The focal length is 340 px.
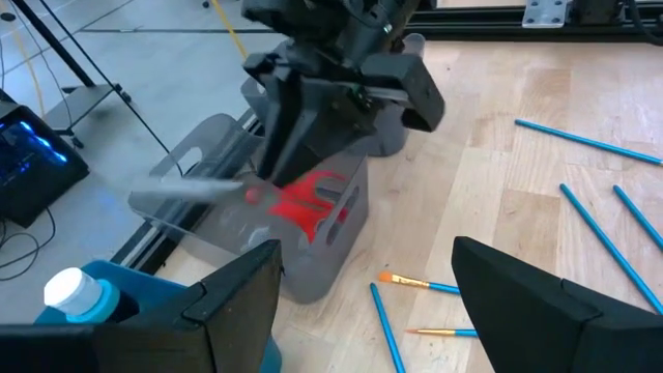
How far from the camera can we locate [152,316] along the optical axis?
0.060 m

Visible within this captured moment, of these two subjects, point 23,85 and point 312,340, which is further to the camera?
point 23,85

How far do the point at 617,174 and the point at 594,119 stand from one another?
0.079m

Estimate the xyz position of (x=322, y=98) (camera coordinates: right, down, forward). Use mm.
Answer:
(-7, -58, 213)

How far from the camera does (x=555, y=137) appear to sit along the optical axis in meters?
0.350

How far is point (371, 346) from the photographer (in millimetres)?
254

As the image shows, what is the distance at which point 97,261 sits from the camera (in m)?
0.277

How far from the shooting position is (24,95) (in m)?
2.520

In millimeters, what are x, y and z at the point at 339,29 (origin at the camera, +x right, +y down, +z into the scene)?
(3, -104, 218)

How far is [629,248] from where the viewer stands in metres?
0.261

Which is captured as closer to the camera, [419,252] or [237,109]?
[419,252]

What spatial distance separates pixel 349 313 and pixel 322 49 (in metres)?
0.203

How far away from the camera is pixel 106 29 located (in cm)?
387.7

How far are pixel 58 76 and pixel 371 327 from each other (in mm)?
3569

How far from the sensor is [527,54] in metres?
0.454

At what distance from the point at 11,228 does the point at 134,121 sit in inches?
36.54

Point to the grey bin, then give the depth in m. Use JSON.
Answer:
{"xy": [310, 249], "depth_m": 0.229}

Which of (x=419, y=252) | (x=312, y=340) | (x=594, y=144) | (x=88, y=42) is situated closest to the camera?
(x=312, y=340)
